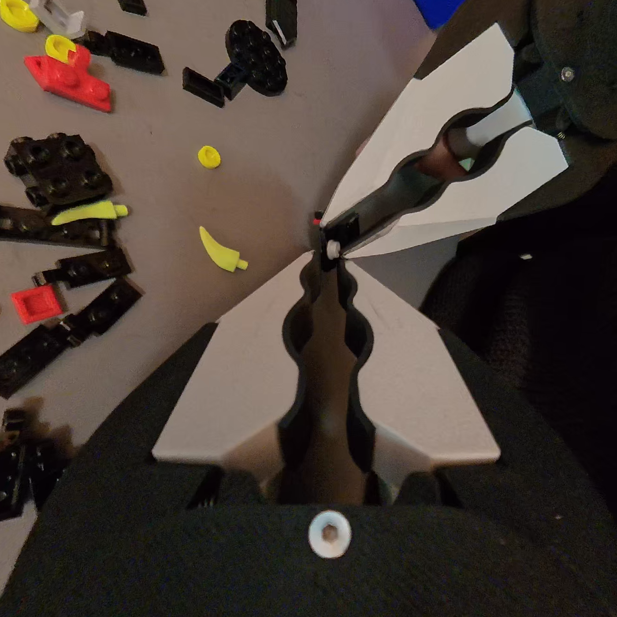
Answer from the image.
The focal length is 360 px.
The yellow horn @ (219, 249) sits 13 centimetres from the camera.
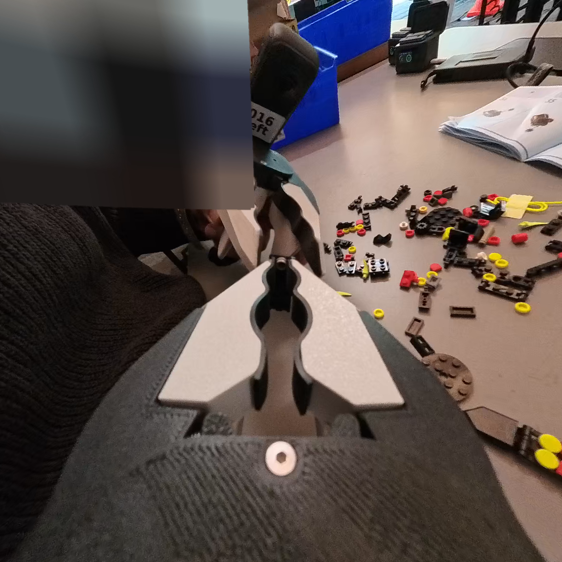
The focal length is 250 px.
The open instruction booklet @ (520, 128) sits 29 centimetres from the camera.
